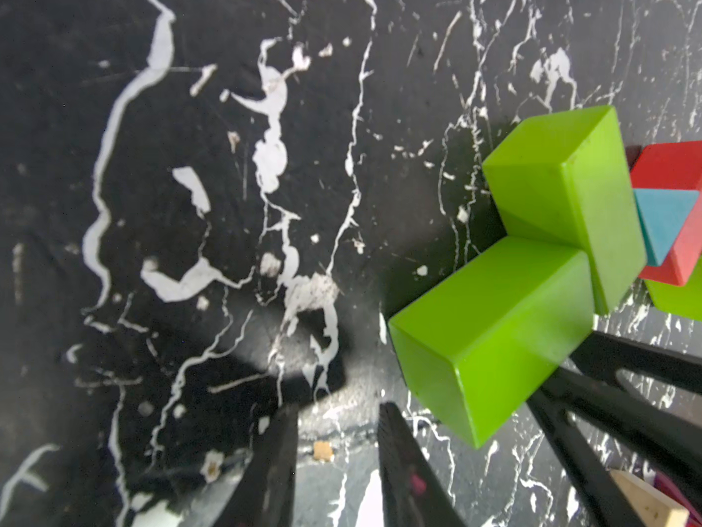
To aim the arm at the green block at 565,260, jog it 6.8 cm to the right and 3.6 cm up.
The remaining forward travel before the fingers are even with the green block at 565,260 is 2.3 cm.
